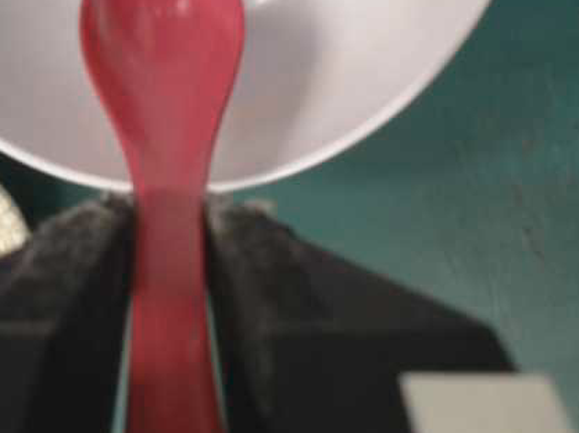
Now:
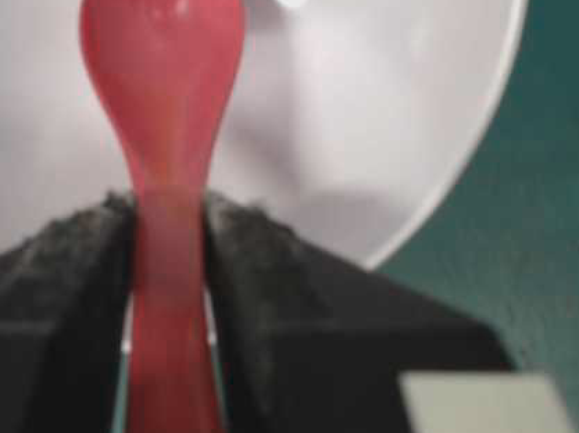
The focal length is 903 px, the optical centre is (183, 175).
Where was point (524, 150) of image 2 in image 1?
[536, 40]
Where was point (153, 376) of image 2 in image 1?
moved
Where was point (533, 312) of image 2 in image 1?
[537, 194]
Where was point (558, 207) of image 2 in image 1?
[566, 95]
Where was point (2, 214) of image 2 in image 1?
[52, 86]
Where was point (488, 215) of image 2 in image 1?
[499, 102]
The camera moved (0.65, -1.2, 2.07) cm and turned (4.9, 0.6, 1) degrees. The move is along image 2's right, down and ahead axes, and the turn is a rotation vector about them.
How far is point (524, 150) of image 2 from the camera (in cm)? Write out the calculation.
In image 1: (536, 40)
Lens distortion: small
With the camera's turn undone = (536, 40) rotated by (-4.9, -0.6, -1) degrees = (520, 113)
Shift in y = 113 - 150 = -37 px
Pixels from centre = 113 - 175 = -62 px
Depth = (focal length × move down - pixels from centre × move ahead) / shift = (903 × (-1.2) - (-62) × 2.07) / (-37) = (-1083.6 - (-128.34)) / (-37) = -955.26 / (-37) = 25.8 cm
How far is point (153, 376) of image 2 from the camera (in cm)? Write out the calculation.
In image 1: it moved, so can't triangulate
Estimated depth ≈ 14.6 cm
